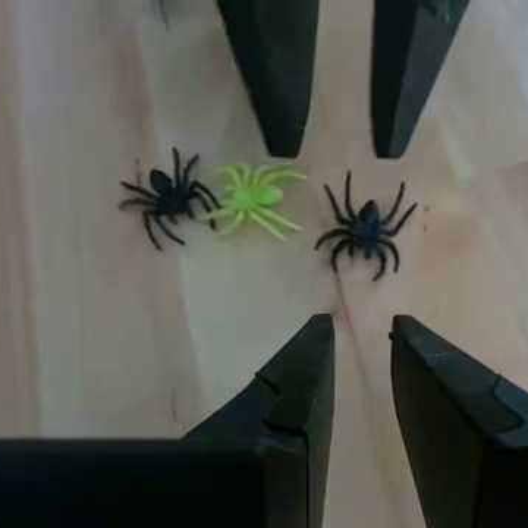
If you walked around to the far side and faced the camera, would the green spider located at x=257, y=197 be on your right or left relative to the black spider located at x=364, y=232? Right
Which sits closer to the frame's right border: the black spider located at x=364, y=232 or the green spider located at x=257, y=197? The black spider
